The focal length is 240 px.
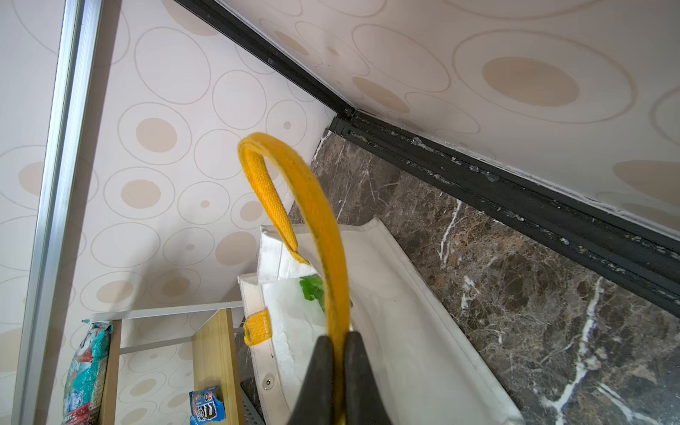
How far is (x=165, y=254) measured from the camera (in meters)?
0.531

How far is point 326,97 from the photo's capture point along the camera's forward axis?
551 millimetres

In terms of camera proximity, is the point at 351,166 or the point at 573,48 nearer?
the point at 573,48

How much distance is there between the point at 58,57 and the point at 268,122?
0.989 ft

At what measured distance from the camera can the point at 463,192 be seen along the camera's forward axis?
0.381 meters

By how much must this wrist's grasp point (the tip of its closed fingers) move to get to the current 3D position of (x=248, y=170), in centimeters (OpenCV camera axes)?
(-4.9, -7.1, 3.5)

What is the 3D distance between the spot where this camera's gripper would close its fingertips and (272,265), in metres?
0.258

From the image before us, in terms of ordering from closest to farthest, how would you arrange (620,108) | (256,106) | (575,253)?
1. (620,108)
2. (575,253)
3. (256,106)

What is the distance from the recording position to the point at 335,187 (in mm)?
552

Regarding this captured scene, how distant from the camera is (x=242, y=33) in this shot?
39.9 centimetres

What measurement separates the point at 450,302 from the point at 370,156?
29.0cm

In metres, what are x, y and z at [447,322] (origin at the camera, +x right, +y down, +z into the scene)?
(0.154, 0.150, 0.339)

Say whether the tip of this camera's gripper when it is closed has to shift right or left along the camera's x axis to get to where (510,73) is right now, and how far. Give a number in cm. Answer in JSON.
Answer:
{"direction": "right", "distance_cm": 11.3}

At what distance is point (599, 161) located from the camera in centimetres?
20.4

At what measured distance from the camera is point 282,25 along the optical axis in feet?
1.017

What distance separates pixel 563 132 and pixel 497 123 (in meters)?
0.063

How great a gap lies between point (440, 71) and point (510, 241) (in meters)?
0.236

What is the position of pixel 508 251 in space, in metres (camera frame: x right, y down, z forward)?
(0.225, 0.051, 0.316)

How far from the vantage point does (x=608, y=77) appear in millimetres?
117

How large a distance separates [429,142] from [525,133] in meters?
0.236

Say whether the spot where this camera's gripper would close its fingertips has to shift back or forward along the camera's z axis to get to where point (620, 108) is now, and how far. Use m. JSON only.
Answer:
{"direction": "forward", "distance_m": 0.038}

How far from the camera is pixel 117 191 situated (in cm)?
42.4

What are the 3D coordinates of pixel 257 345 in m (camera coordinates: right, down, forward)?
(-0.118, 0.181, 0.341)

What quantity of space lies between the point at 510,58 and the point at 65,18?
476 mm

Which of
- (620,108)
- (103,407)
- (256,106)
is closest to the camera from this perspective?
(620,108)

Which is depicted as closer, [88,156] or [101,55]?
[101,55]
